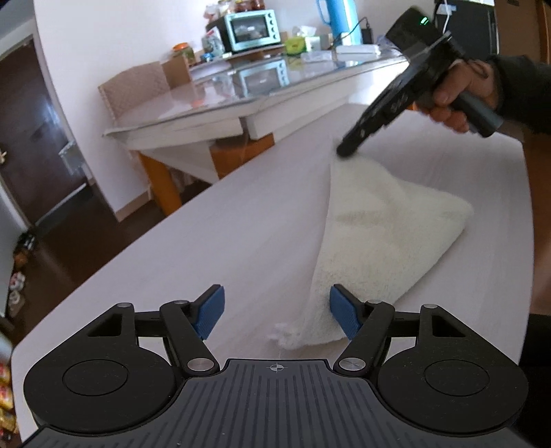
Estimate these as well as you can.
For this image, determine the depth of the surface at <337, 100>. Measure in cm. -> ~50.3 cm
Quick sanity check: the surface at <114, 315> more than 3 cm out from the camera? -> yes
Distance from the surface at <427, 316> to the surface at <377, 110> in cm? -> ~22.9 cm
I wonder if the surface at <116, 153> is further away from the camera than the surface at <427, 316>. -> yes
